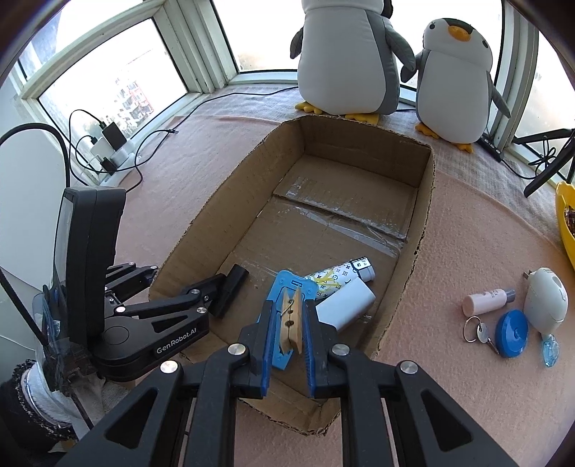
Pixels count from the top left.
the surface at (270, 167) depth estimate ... 235 mm.
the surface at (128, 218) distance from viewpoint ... 307 mm.
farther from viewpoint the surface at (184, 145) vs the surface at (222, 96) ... The surface at (222, 96).
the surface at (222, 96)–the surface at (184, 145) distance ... 188 mm.
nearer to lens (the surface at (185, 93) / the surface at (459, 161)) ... The surface at (459, 161).
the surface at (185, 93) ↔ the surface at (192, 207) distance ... 491 mm.
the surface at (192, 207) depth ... 279 mm.
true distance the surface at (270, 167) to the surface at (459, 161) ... 274 mm.
